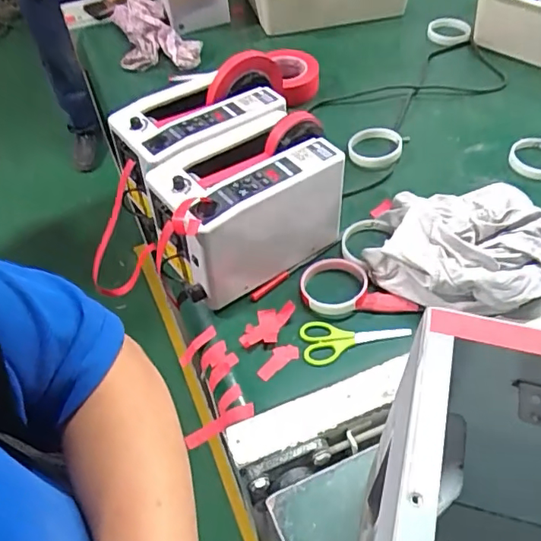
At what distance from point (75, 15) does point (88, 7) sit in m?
0.035

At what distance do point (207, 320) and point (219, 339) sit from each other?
33 mm

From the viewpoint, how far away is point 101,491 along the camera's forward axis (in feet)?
0.920

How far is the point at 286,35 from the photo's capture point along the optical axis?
1.124 meters

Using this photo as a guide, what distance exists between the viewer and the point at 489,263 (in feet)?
2.064

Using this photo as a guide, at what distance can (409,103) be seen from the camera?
3.180 feet

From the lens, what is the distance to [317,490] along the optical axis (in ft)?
1.783

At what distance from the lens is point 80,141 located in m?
1.952

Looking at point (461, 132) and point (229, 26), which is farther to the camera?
point (229, 26)

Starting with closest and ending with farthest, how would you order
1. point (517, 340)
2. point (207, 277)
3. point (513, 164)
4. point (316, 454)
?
point (517, 340), point (316, 454), point (207, 277), point (513, 164)

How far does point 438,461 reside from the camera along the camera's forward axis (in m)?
0.250

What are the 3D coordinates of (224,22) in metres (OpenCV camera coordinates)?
(-0.103, -0.553, 1.200)

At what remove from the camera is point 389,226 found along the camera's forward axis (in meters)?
0.746

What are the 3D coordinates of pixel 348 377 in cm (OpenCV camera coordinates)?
(8.8, 12.1, 60.8)

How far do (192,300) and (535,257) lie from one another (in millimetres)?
413

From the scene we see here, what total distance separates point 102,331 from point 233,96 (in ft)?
1.580

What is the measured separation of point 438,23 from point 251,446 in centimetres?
91.2

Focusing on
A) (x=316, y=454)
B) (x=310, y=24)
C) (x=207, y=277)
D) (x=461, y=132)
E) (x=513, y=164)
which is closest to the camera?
(x=316, y=454)

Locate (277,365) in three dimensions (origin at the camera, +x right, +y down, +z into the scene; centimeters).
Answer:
(0.8, 10.9, 62.2)

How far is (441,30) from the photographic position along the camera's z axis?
1070 mm

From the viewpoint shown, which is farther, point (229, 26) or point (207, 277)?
point (229, 26)

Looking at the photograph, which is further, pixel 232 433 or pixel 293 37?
pixel 293 37

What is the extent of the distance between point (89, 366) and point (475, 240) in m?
0.498
